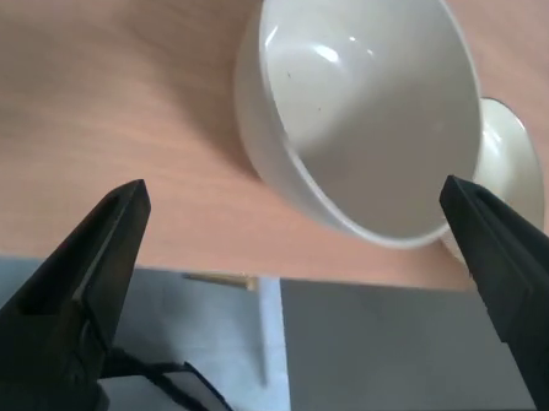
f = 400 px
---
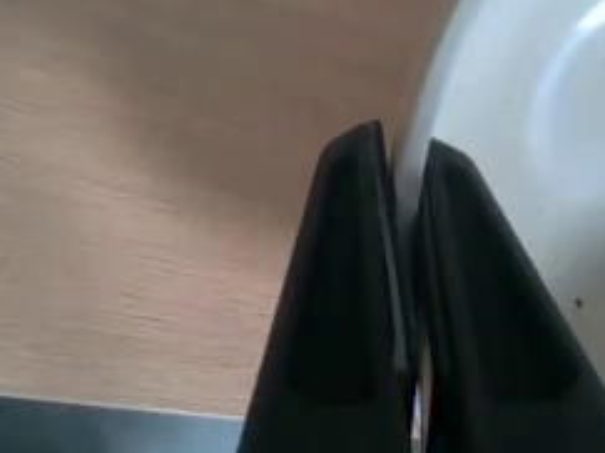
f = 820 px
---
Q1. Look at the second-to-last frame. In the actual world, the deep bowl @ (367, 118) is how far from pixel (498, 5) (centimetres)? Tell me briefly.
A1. Somewhere around 27.9 cm.

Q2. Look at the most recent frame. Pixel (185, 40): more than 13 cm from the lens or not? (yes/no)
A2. yes

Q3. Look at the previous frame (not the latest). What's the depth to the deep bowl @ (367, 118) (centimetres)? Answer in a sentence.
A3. I'd estimate 23.4 cm.

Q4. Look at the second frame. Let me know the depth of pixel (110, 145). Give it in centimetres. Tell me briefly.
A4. 15.7 cm.

